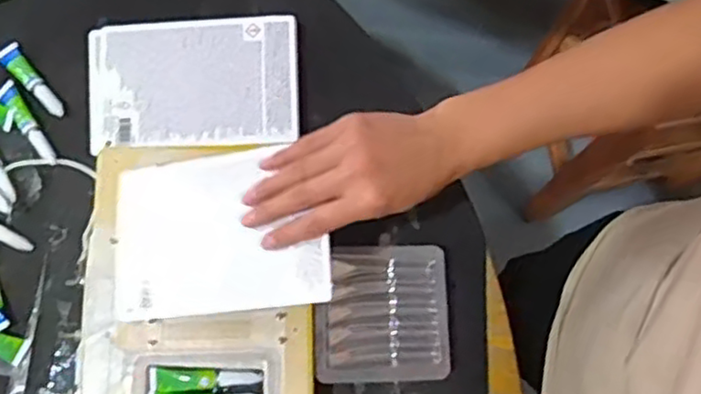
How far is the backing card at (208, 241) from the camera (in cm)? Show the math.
Edges: (115, 235), (328, 235)
Actual size ≈ 15.4 cm
Size in the image = 328 - 115 = 213 px
Focal length ≈ 670 px
Distance from the camera = focal length × actual size / size in the image = 670 × 15.4 / 213 = 48.4 cm
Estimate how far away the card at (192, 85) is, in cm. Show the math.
Edges: (88, 90), (297, 78)
Actual size ≈ 18.0 cm
Size in the image = √((297 - 88)² + (90 - 78)²) = 209 px
Distance from the camera = focal length × actual size / size in the image = 670 × 18.0 / 209 = 57.7 cm
